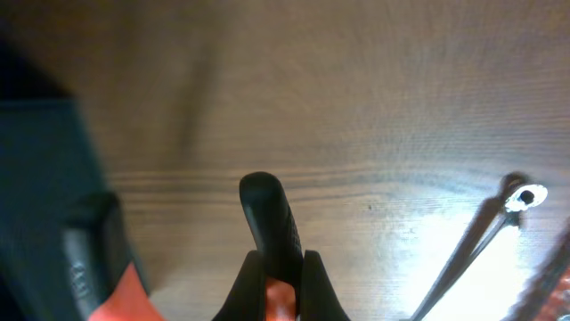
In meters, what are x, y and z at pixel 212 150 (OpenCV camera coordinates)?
(-0.050, -0.007, 0.209)

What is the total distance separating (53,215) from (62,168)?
1.28 inches

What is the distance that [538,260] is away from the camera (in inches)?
7.67

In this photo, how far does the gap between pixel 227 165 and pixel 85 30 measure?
0.442 ft

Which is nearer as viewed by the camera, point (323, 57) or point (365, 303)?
point (323, 57)

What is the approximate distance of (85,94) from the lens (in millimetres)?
212

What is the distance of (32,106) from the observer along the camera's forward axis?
18.4 centimetres

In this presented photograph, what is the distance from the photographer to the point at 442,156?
0.184 meters

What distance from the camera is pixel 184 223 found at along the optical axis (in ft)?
0.760

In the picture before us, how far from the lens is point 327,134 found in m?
0.192

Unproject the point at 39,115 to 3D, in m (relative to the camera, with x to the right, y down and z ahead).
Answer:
(-0.159, -0.029, 0.188)

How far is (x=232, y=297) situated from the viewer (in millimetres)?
64

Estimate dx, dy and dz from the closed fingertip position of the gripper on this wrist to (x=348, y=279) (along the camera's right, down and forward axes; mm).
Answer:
(52, 58, 128)

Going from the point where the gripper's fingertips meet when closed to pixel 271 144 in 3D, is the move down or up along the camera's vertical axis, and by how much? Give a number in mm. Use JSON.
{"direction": "up", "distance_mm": 45}

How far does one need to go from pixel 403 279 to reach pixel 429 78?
145 millimetres

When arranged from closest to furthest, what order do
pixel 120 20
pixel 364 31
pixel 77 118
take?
1. pixel 364 31
2. pixel 120 20
3. pixel 77 118

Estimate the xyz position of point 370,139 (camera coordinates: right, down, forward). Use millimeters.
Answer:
(58, -13, 188)

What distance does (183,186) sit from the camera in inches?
8.72

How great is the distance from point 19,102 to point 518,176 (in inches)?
12.42

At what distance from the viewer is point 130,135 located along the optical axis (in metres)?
0.216

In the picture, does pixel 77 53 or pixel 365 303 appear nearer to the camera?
pixel 77 53

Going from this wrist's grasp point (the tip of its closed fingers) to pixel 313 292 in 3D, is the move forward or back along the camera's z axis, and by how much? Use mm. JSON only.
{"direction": "back", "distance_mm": 28}

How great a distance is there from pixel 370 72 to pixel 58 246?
9.04 inches

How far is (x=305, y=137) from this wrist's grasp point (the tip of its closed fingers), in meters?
0.113

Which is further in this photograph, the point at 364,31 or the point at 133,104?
the point at 133,104

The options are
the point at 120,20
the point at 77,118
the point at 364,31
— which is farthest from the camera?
the point at 77,118

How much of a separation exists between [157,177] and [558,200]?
10.82 inches
